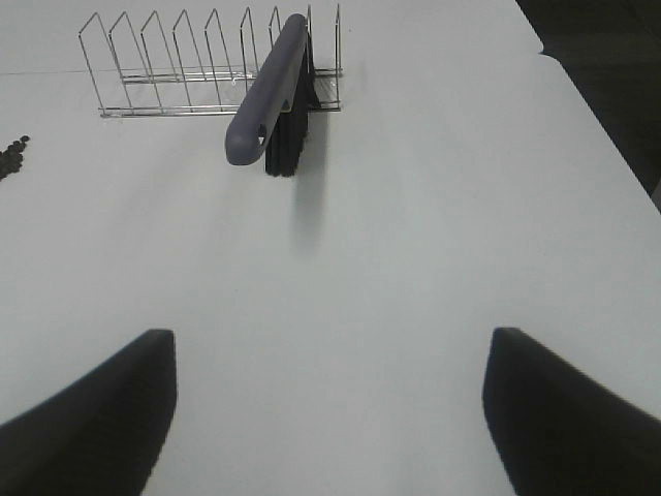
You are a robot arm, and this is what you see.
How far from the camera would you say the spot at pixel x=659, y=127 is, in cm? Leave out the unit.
195.7
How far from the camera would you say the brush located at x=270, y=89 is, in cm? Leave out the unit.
45.6
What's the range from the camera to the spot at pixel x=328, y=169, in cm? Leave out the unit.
56.6
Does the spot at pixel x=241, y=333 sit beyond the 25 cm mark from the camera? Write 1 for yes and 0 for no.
1
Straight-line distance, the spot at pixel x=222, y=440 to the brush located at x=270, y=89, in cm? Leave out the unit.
28.7
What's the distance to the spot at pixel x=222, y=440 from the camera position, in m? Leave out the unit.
0.362
